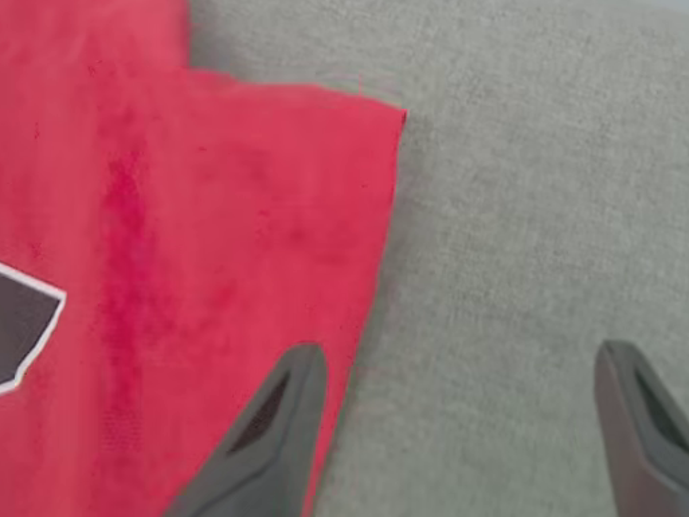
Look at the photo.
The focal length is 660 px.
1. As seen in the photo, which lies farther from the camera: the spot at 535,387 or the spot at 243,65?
the spot at 243,65
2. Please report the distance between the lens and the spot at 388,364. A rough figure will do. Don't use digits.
two hundred twelve millimetres
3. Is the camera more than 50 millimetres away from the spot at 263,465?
yep
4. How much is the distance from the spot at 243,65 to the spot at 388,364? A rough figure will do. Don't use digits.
one hundred forty-four millimetres
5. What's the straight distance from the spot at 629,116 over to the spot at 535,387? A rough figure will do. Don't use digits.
one hundred sixteen millimetres
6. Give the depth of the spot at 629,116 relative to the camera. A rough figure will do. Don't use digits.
two hundred forty-five millimetres
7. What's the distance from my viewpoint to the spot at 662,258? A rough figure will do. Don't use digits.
two hundred fifteen millimetres
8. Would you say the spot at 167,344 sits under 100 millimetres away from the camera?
nope
